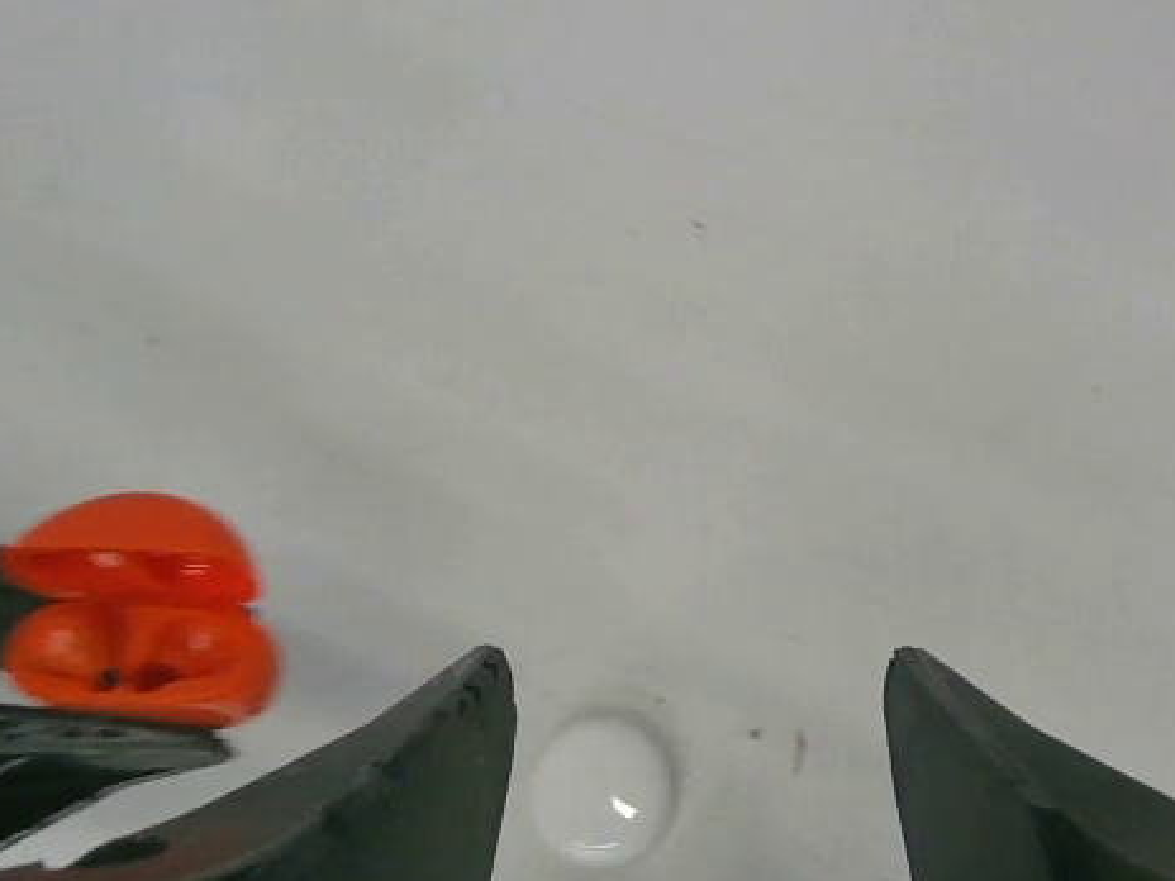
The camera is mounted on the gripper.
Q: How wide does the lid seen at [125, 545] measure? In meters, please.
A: approx. 0.021 meters
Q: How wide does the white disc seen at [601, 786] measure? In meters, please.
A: approx. 0.046 meters
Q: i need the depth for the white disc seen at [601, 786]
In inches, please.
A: approx. 12.7 inches
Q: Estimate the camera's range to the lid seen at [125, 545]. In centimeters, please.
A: approx. 18.5 centimeters
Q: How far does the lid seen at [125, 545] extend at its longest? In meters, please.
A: approx. 0.042 meters
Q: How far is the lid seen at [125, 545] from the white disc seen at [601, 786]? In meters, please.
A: approx. 0.176 meters
